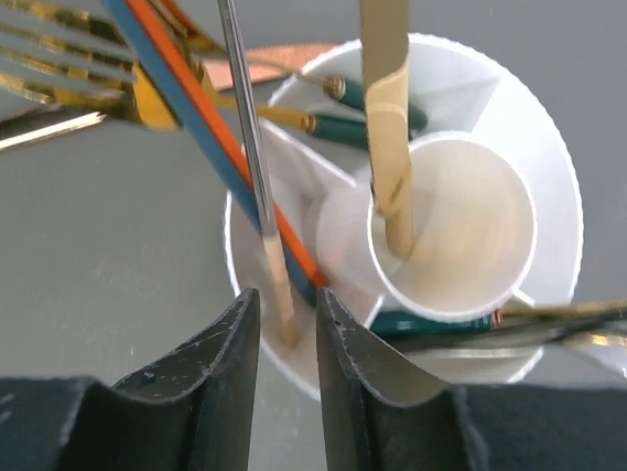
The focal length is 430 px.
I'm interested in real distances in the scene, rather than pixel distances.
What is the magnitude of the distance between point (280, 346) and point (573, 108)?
0.27 meters

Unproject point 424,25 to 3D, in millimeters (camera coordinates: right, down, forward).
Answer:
(70, -132, 275)

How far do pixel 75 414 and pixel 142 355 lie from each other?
0.22 meters

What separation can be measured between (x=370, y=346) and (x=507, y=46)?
10.65 inches

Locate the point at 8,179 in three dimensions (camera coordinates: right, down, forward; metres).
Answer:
(-0.159, -0.029, 0.217)

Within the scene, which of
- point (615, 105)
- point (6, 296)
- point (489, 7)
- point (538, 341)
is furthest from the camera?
point (615, 105)

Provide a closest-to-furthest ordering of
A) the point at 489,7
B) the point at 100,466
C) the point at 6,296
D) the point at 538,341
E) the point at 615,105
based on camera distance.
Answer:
the point at 100,466
the point at 538,341
the point at 6,296
the point at 489,7
the point at 615,105

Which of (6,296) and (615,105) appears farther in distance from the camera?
(615,105)

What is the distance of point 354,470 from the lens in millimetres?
64

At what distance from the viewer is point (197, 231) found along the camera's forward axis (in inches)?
9.45

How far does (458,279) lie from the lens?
0.16 metres

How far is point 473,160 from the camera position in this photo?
153 millimetres

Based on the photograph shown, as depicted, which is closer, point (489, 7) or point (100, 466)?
point (100, 466)

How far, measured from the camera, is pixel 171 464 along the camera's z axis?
0.05m

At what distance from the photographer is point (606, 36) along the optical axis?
0.31 m

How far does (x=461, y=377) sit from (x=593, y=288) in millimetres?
182

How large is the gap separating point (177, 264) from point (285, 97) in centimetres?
12.0

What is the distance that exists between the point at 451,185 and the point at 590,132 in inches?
8.18

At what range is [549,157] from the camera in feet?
0.61

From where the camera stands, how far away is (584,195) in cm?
30.2

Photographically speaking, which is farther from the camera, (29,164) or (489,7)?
(489,7)

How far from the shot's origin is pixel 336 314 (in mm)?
116

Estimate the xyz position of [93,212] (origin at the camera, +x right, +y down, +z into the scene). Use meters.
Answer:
(-0.118, -0.012, 0.227)
